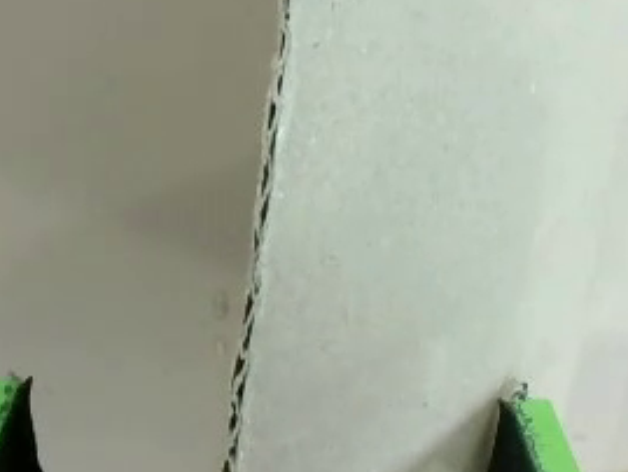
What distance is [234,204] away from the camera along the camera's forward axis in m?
0.266

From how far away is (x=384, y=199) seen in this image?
118mm

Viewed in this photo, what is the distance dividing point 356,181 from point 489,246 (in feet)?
0.113

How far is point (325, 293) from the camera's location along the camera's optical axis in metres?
0.115

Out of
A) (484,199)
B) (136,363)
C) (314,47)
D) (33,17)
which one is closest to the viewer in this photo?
(314,47)

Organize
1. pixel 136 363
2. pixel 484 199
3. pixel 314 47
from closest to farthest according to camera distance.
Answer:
pixel 314 47 → pixel 484 199 → pixel 136 363

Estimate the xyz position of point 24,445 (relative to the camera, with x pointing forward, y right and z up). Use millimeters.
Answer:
(134, -48, -36)

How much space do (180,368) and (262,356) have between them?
17.2 centimetres

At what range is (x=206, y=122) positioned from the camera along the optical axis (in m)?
0.255

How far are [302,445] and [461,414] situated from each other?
0.037 meters

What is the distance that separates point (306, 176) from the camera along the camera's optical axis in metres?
0.108

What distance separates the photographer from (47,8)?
0.226m

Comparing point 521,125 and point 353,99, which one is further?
point 521,125

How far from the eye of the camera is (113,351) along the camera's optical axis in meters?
0.265

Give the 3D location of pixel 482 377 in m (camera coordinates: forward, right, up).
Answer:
(0.146, 0.030, -0.025)

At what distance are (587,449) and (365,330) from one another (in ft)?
0.805

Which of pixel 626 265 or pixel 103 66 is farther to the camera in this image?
pixel 626 265

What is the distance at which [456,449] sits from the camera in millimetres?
147

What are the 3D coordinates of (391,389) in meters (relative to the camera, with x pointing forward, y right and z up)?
(0.129, 0.012, -0.023)

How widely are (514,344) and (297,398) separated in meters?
0.052

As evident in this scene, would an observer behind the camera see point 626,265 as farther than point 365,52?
Yes

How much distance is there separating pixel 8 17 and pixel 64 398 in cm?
12.2

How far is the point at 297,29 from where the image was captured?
102 millimetres
